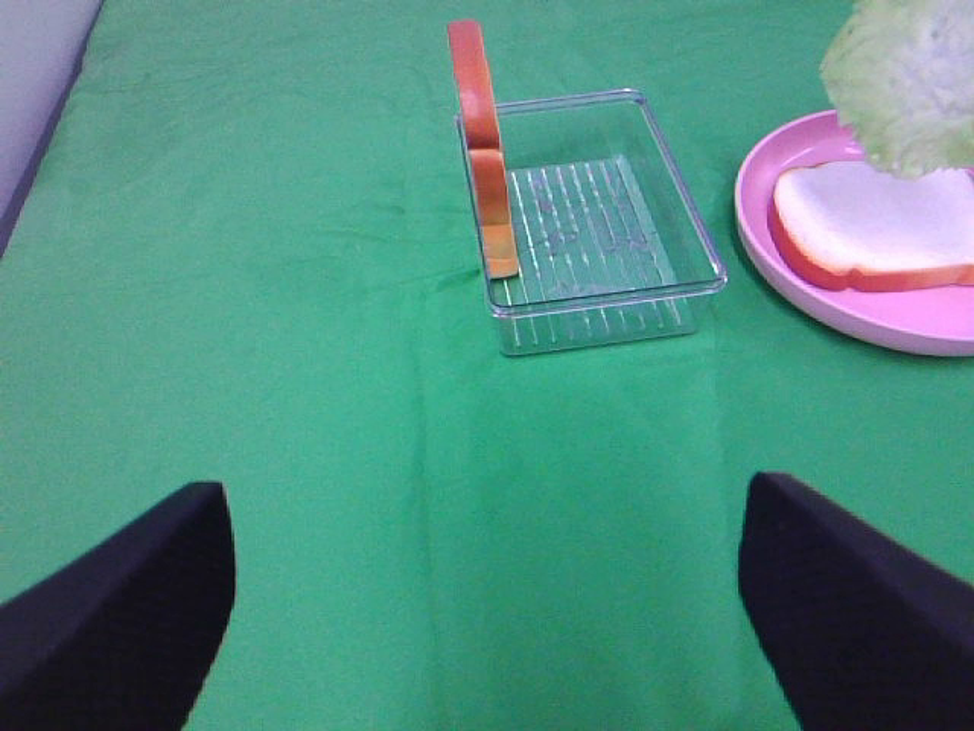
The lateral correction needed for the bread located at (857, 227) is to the right.
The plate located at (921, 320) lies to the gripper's right.
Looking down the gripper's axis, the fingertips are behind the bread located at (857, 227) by 35 cm.
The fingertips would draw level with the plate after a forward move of 31 cm.
